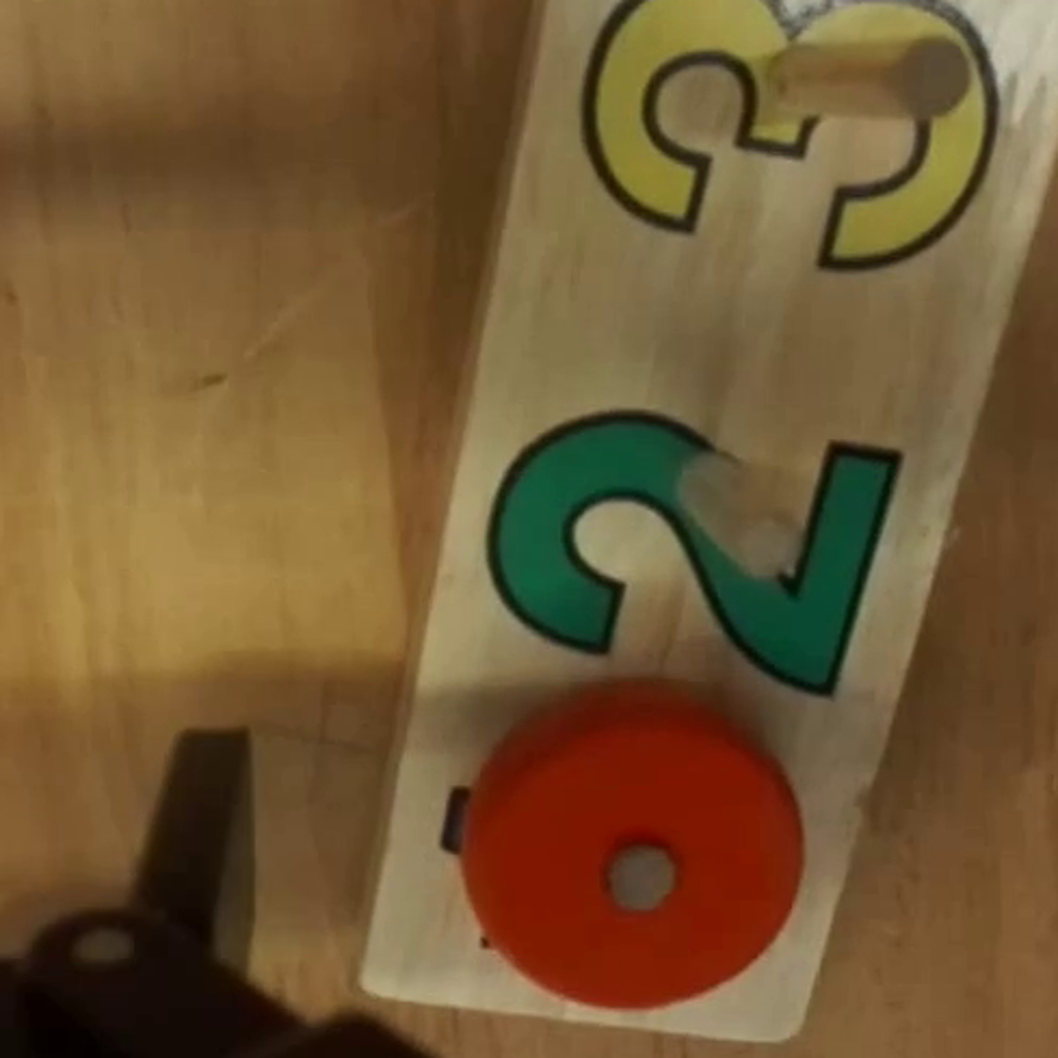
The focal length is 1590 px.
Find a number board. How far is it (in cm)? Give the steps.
Pixel: (756, 254)
Endpoints: (481, 318), (971, 437)
Apparent span = √((971 − 481)² + (437 − 318)²) = 504 px
True span ≈ 5.4 cm
Distance from the camera = focal length × true span ÷ apparent span = 1590 × 5.4 ÷ 504 = 17.0 cm
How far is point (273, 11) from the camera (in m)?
0.161
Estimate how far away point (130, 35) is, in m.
0.161
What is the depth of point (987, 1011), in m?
0.203
